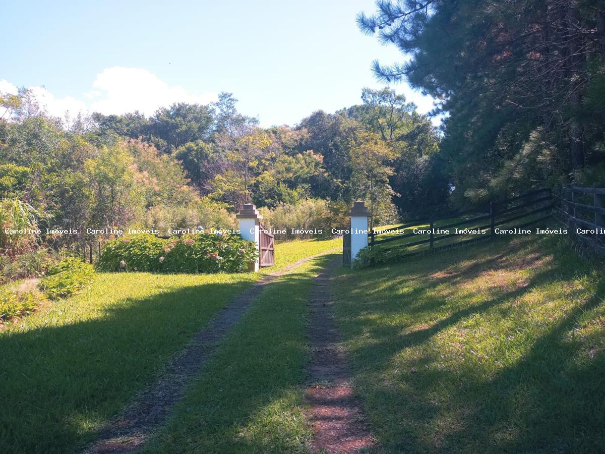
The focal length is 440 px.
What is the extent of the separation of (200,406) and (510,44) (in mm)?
11394

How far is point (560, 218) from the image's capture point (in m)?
10.9

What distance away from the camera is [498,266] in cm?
915

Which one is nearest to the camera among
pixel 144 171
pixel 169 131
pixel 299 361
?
pixel 299 361

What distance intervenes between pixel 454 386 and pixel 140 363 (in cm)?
349

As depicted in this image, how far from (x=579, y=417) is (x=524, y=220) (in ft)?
36.7

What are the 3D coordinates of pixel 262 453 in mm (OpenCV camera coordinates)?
(-300, 1716, 3311)

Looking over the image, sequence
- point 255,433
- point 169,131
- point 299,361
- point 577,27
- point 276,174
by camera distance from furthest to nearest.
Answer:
point 169,131 → point 276,174 → point 577,27 → point 299,361 → point 255,433

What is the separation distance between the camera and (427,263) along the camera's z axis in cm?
1205

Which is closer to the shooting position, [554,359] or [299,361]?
[554,359]

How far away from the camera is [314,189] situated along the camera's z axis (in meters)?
43.4

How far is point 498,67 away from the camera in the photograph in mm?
11469

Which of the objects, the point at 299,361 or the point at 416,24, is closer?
the point at 299,361

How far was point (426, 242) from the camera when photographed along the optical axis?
1346 cm

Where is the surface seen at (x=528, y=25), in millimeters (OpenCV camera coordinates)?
(5104, -4535, 9867)

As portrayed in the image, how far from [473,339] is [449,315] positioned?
4.35 ft

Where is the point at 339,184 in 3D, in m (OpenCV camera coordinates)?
(3.53, -4.07, 42.22)

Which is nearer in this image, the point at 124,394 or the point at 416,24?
the point at 124,394

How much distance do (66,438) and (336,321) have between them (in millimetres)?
4878

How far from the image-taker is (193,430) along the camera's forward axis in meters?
3.66

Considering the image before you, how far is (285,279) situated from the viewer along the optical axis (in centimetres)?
1293

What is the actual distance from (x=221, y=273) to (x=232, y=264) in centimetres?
54

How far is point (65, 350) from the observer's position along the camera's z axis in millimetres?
5332
